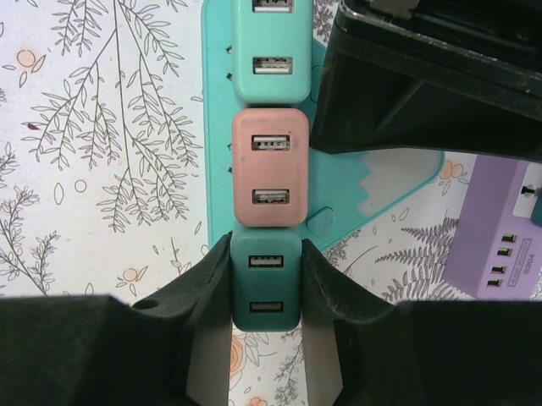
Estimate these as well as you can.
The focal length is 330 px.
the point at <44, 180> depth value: 0.167 m.
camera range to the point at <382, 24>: 0.069 m.
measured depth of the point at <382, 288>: 0.234 m.
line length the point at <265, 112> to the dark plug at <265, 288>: 0.061 m.
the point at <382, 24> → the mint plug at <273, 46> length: 0.043 m.
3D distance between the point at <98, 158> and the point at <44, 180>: 0.028 m.
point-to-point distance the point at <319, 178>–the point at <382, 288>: 0.118 m.
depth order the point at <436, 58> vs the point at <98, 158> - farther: The point at <98, 158>.
